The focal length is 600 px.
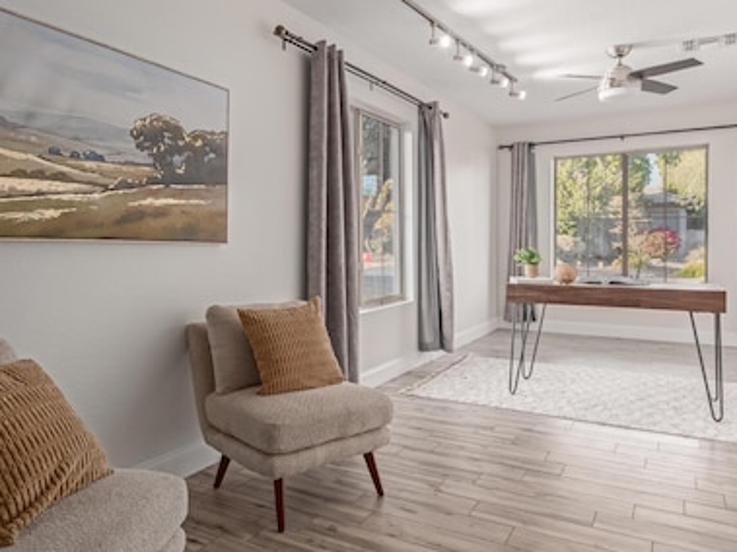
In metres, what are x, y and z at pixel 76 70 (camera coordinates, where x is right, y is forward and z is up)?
(-1.15, 2.21, 0.81)

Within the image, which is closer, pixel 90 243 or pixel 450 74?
pixel 90 243

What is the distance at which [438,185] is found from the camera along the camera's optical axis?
5450mm

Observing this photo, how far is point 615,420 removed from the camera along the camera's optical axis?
13.1 ft

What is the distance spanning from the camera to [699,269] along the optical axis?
280 inches

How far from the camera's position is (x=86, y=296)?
2.31m

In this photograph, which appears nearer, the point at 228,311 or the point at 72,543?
the point at 72,543

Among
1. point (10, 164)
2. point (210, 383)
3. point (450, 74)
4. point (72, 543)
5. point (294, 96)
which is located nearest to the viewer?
point (72, 543)

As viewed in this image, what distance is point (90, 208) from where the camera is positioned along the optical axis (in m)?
2.28

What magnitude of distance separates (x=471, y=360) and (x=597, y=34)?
2.94 metres

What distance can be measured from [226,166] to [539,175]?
554 cm

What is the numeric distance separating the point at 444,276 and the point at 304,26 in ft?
8.82

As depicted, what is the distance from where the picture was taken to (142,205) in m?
2.52

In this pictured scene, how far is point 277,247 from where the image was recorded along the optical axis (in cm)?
347

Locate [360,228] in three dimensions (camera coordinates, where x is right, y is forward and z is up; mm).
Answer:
(-74, 4588, 369)

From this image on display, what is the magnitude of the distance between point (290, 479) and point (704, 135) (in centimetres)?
614

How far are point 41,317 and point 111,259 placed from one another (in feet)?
1.26

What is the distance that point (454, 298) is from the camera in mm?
6081

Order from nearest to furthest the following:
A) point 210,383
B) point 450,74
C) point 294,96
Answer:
point 210,383, point 294,96, point 450,74

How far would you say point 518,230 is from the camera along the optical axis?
759 centimetres

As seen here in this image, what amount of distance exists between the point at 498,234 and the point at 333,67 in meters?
4.61

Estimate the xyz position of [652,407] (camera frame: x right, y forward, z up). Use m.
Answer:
(1.86, 4.34, -0.86)
